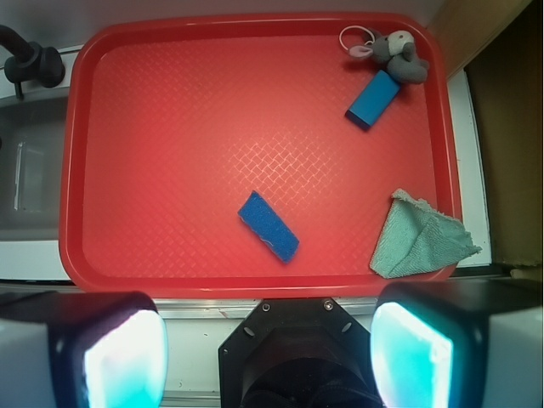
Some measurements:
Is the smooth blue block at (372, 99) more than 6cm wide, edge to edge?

no

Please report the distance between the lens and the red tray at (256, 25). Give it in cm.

about 31.8cm

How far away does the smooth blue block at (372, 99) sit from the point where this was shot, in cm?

about 31.0cm

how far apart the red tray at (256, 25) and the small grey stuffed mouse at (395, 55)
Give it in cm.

about 16.3cm

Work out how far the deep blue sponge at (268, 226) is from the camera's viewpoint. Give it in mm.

about 294mm

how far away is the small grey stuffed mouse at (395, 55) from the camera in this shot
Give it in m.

about 0.301m

